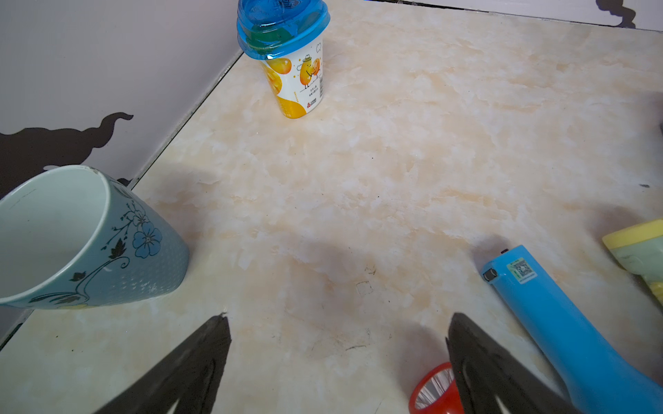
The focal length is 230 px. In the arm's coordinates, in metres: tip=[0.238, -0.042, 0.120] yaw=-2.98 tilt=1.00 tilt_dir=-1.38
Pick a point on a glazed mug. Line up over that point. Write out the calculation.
Glazed mug: at (71, 236)
Spot straight below the gripper: (340, 337)
Error right in the image ≈ -0.206 m
Error up in the image ≈ 0.064 m
Image right, in the arm's axes = (cos(yaw), sin(yaw)) = (cos(-2.98), sin(-2.98)) = (-0.987, -0.161)
Image up, in the arm's axes = (-sin(yaw), cos(yaw)) = (0.161, -0.987)
Move = error right × image right + error up × image up = -0.206 × (-0.987, -0.161) + 0.064 × (0.161, -0.987) = (0.214, -0.030) m
New position = tip + move = (0.238, -0.042) + (0.214, -0.030) = (0.452, -0.072) m
Length of the move = √(0.214² + (-0.030)²) = 0.216 m
Lined up already (within 0.02 m)? 0.216 ≥ 0.02, so no
